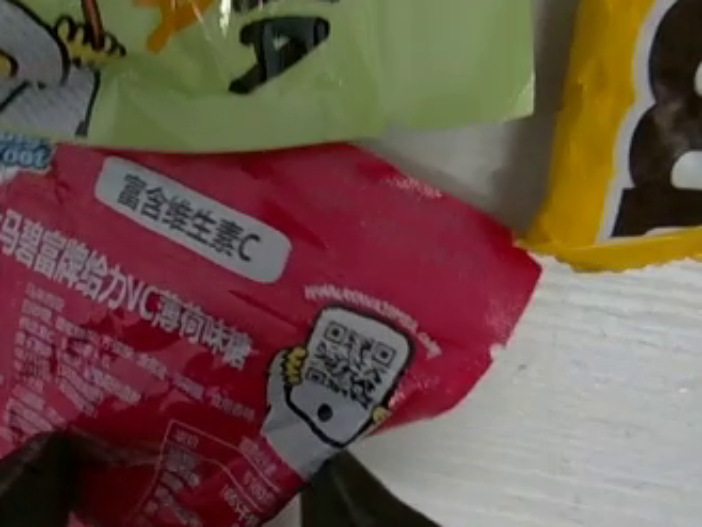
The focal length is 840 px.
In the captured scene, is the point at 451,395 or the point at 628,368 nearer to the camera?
the point at 451,395

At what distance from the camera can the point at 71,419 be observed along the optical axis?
0.12m

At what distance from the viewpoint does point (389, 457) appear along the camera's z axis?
0.499 feet

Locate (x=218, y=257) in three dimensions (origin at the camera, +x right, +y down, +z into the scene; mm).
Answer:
(-18, -1, 116)

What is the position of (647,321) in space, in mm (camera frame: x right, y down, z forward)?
(46, 10, 141)

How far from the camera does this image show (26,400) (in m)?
0.13

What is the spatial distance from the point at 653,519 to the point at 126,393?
99mm

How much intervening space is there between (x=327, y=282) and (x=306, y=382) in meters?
0.01

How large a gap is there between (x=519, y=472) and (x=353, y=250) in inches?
2.41

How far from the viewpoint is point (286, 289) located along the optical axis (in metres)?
0.12

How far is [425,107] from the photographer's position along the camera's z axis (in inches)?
4.57

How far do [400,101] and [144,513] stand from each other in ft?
0.24

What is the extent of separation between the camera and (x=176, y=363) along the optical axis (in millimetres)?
120

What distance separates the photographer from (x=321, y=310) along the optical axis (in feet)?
0.39

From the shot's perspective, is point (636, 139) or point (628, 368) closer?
point (636, 139)

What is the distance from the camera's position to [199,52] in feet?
0.34

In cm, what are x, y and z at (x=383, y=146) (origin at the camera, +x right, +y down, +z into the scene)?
(0.4, -1.7, 12.8)

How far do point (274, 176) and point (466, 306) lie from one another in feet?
0.10

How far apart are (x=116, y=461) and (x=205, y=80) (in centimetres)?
6.1

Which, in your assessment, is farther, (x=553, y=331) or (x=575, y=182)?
(x=553, y=331)

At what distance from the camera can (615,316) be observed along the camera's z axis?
141 mm
